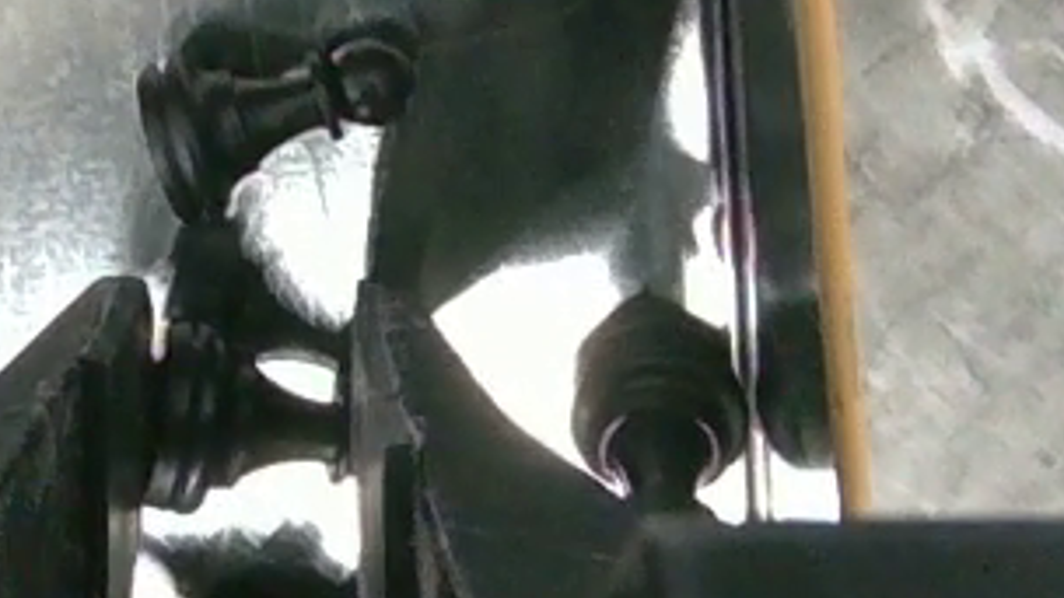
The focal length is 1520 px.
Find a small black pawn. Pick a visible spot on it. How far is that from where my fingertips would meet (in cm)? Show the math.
Where the fingertips would meet: pixel (252, 328), depth ~ 14.9 cm
Small black pawn: pixel (215, 117), depth ~ 13.8 cm
Forward = object depth - fingertip depth = 13.8 - 14.9 = -1.1 cm
Right of the fingertips ~ -0.3 cm
Down from the fingertips ~ -2.0 cm
Straight-line distance = sqrt(forward**2 + right**2 + down**2) = sqrt((-1.1)**2 + (-0.3)**2 + (-2.0)**2) = 2.3 cm
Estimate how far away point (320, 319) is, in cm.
15.6
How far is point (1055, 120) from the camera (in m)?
0.14
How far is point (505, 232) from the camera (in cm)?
14.8
